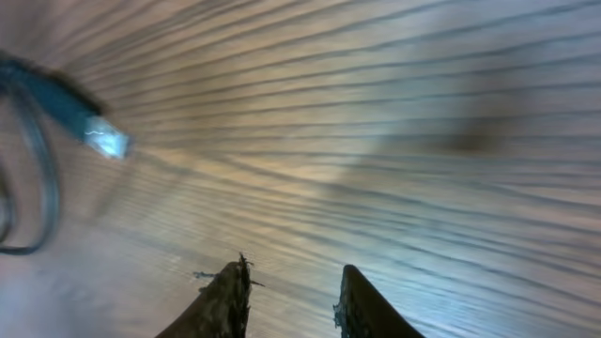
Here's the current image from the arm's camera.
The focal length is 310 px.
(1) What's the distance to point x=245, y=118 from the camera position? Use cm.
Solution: 16.2
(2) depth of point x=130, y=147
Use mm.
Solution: 212
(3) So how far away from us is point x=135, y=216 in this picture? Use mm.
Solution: 232
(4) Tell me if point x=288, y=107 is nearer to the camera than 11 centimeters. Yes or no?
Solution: No.
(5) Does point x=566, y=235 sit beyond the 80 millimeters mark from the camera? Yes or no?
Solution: Yes.
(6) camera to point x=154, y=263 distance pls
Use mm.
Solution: 237
